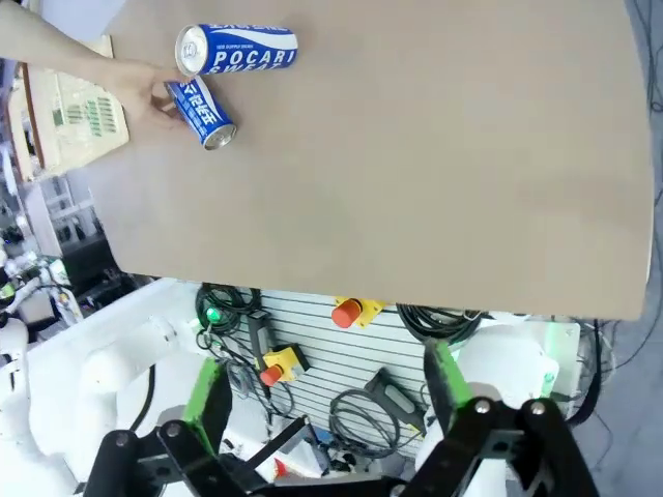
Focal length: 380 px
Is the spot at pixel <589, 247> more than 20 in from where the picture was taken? No.
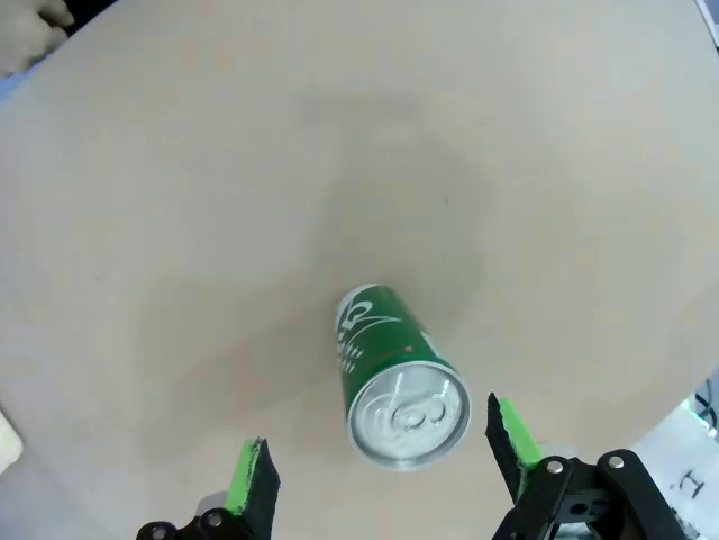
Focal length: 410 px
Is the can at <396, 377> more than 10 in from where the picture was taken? No.
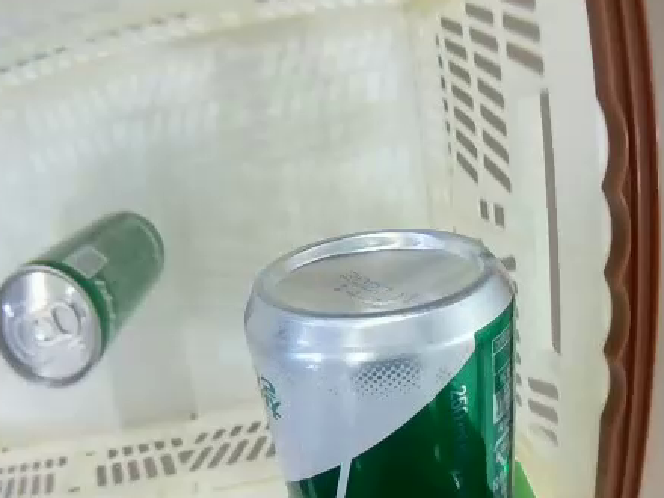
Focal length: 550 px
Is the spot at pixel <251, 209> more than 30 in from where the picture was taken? No.
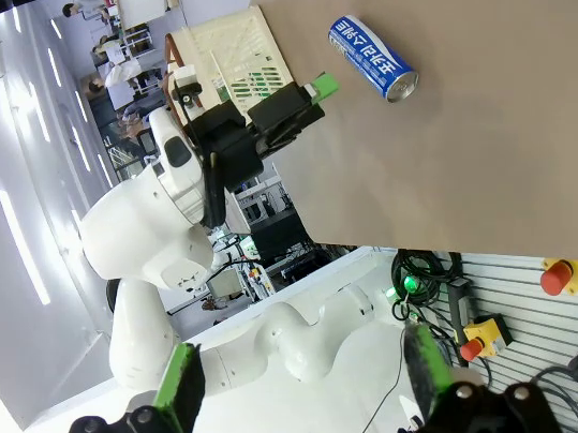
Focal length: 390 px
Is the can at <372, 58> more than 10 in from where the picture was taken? Yes.
